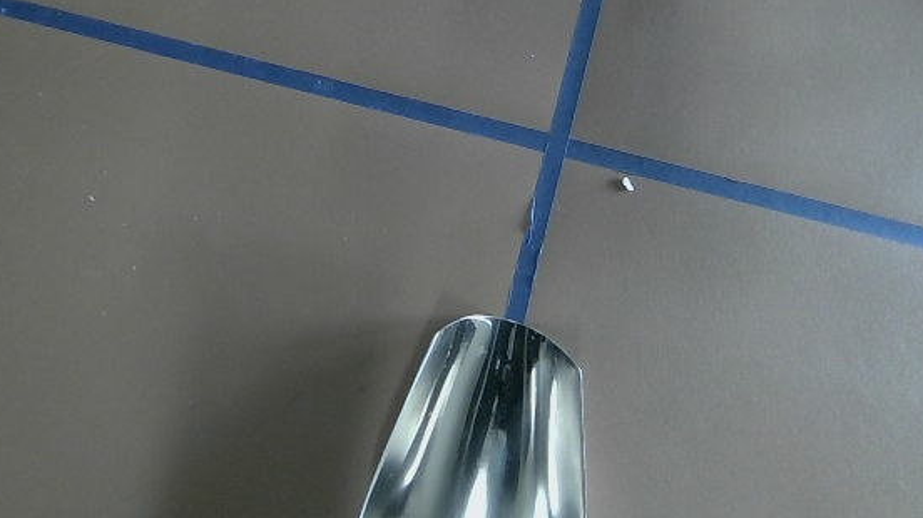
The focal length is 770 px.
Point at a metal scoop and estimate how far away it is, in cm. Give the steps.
Position in the image: (480, 480)
Edges: (388, 443), (582, 443)
Span in pixels = 582 - 388 = 194 px
Physical span ≈ 8.9 cm
Depth = focal length * physical span / span in pixels = 770 * 8.9 / 194 = 35.3 cm
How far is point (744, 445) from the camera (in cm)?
36.7
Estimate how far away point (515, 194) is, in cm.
38.1
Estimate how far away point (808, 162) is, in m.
0.385
